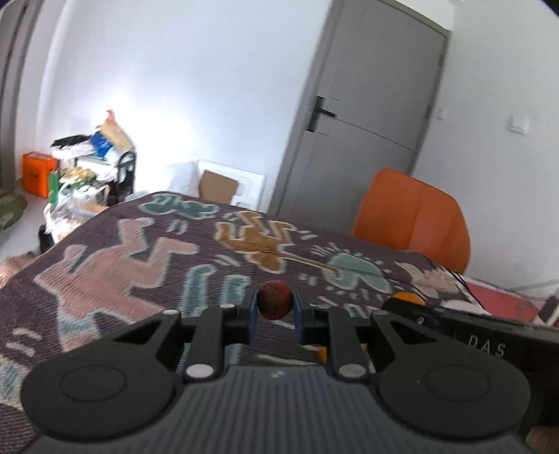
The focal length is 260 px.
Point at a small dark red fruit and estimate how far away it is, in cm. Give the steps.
Location: (274, 295)
Edge pixels: (273, 281), (276, 319)
Span in the image = sqrt((276 - 273)^2 + (319 - 281)^2) = 38 px
True span: about 2.1 cm
Depth = focal length * true span / span in the image = 260 * 2.1 / 38 = 14.4 cm
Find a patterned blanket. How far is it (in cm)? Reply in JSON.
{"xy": [160, 251], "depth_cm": 30.5}
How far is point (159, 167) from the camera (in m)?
1.627
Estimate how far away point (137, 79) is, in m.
1.364
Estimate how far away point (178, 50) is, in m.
1.295
